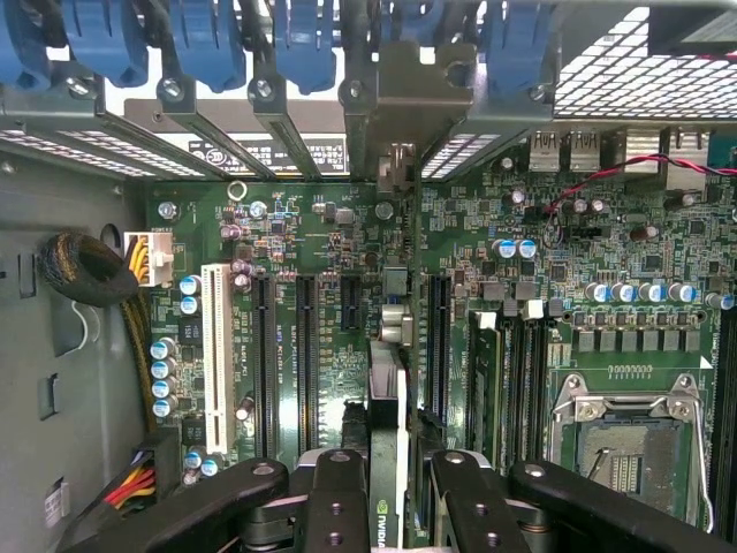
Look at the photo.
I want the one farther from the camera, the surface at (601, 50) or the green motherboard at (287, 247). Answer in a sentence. Given the surface at (601, 50) and the green motherboard at (287, 247), the farther one from the lens is the green motherboard at (287, 247).
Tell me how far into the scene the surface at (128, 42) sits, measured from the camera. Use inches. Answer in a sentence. The distance from the camera to the surface at (128, 42) is 3.4 in.
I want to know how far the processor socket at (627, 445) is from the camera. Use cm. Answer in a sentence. In camera coordinates, the processor socket at (627, 445) has a depth of 22.1 cm.
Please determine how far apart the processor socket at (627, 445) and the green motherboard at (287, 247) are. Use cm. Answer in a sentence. The straight-line distance between the processor socket at (627, 445) and the green motherboard at (287, 247) is 19.2 cm.
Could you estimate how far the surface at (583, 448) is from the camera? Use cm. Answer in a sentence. Looking through the camera, the surface at (583, 448) is about 22.1 cm away.
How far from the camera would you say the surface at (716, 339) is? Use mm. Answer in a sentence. The surface at (716, 339) sits 220 mm from the camera.
